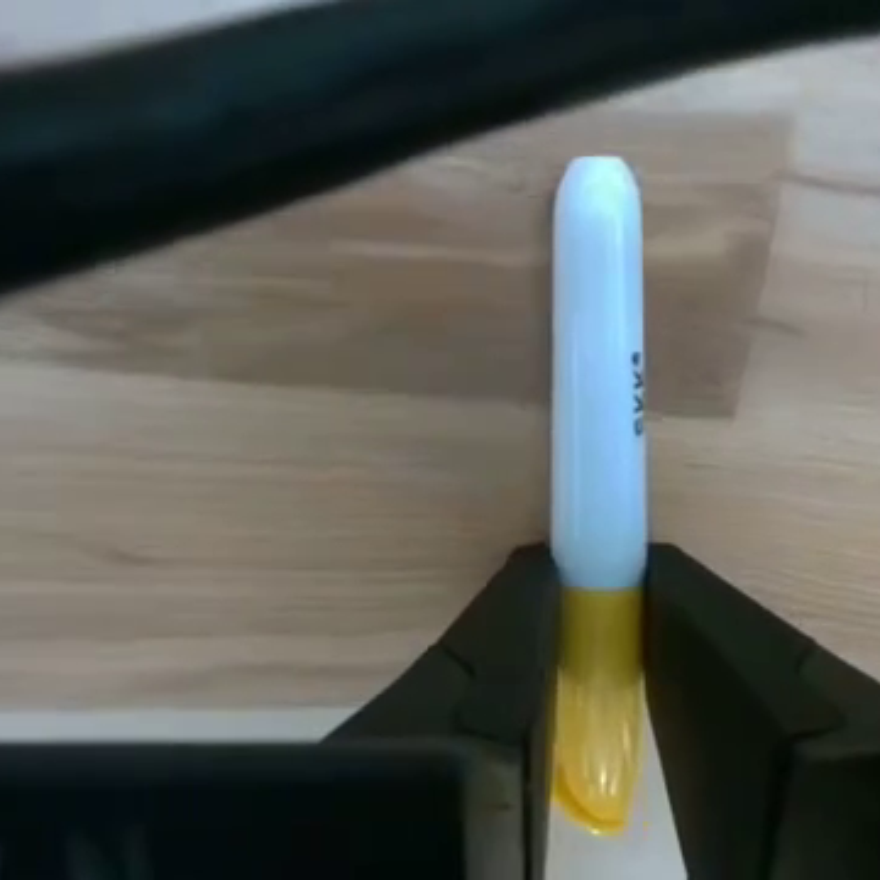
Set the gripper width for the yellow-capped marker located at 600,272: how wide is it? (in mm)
Something like 11 mm.
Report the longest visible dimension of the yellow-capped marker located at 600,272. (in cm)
Maybe 8.9 cm.
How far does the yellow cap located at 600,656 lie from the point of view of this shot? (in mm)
It's 101 mm away.
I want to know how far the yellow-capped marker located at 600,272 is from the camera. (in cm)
Estimated at 9.5 cm.
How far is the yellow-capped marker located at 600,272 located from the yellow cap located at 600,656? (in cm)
4.8 cm
